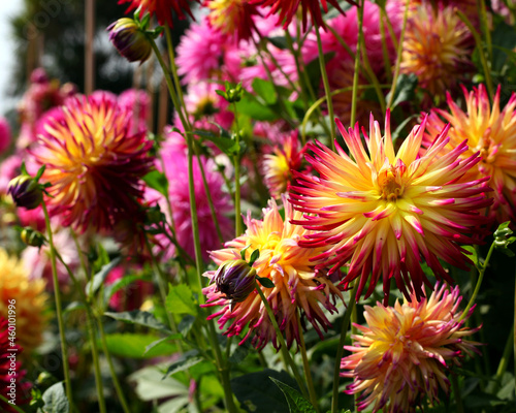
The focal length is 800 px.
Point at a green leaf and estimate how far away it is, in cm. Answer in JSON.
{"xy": [137, 346], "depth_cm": 84.6}
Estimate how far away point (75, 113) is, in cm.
76.1
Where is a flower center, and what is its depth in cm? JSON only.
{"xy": [390, 184], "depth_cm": 51.3}
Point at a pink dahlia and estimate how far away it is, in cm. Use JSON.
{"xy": [93, 163], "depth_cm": 73.5}
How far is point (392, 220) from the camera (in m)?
0.51
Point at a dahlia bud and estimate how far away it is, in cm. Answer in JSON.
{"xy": [130, 39], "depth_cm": 61.7}
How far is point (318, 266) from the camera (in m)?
0.52
